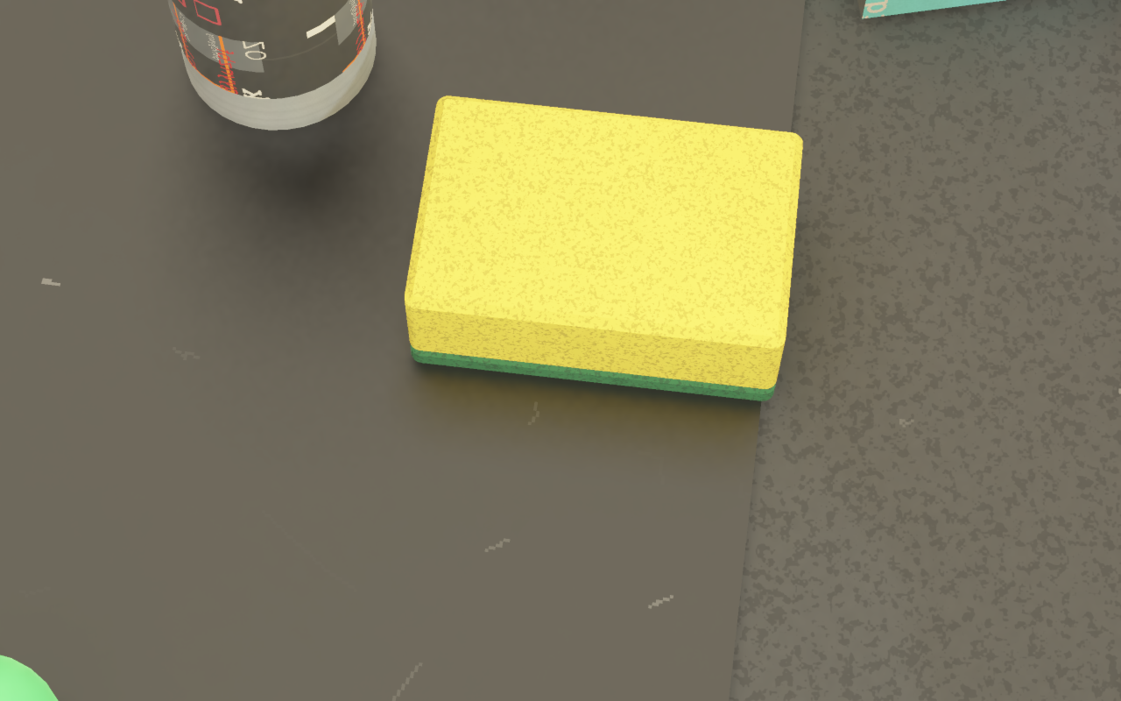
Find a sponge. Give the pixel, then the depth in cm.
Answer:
(604, 248), 53.1 cm

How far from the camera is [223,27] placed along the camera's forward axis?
21.30 inches

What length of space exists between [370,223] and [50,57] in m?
0.095

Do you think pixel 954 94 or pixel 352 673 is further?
pixel 954 94

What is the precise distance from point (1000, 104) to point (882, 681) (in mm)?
156

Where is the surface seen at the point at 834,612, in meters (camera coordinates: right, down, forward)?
(0.062, 0.060, 0.530)

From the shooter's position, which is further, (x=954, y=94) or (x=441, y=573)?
(x=954, y=94)

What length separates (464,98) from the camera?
21.63 inches

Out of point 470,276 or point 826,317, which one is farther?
point 826,317

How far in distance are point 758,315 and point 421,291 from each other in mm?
76

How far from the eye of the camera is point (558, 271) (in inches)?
20.82

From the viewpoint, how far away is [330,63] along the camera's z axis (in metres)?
0.563

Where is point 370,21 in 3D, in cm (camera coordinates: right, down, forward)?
(-4.7, -8.1, 57.6)

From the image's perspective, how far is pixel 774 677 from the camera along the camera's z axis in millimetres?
524

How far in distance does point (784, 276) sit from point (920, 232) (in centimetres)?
5.8

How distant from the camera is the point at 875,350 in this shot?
0.558 metres

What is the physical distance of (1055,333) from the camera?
56.1cm

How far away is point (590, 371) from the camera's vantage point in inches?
21.56
